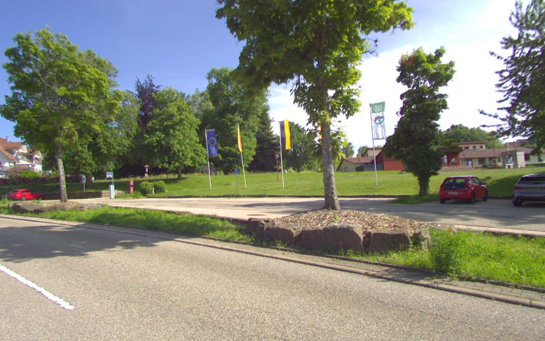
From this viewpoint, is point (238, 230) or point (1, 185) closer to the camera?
point (238, 230)

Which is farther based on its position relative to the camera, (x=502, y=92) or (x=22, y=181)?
(x=22, y=181)

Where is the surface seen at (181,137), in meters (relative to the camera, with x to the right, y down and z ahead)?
(-13.69, -4.76, 50.50)

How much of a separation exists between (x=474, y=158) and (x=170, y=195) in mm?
69203

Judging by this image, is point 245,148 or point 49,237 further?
point 245,148

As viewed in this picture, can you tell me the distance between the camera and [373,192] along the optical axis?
27.9 metres

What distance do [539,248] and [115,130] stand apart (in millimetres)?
53811

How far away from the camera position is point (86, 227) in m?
11.3

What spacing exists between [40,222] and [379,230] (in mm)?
13094

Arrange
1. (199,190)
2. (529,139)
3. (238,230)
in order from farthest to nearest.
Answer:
(199,190) > (529,139) > (238,230)

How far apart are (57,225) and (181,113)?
4144cm

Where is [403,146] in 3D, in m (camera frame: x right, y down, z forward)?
(8.63, -1.54, 22.78)

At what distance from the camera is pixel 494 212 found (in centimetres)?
1405

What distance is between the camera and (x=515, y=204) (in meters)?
15.9

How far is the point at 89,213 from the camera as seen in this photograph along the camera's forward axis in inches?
590

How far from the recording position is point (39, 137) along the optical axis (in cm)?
1666

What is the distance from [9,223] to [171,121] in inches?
1408

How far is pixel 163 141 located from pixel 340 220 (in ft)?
145

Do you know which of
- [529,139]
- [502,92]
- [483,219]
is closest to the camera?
[483,219]

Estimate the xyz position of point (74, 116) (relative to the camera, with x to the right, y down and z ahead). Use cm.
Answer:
(-958, -255, 1612)

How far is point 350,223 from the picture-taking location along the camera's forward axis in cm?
715

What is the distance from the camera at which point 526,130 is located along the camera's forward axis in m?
20.1

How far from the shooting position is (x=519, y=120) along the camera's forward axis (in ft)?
76.4
